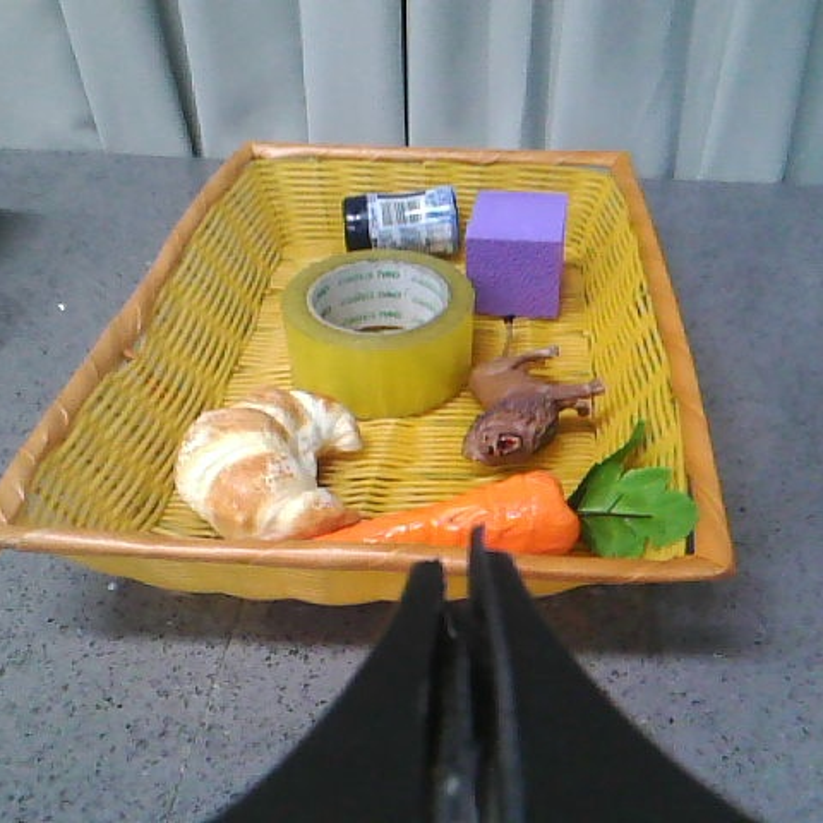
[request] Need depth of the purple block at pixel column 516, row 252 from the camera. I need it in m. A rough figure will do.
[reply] 0.52 m
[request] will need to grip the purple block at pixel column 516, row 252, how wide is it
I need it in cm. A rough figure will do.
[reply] 6 cm
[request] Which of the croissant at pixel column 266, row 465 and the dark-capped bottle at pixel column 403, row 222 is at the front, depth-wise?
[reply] The croissant
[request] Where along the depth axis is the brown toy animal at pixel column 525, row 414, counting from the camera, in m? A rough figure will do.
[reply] 0.42 m
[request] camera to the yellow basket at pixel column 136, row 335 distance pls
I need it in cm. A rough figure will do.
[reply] 45 cm
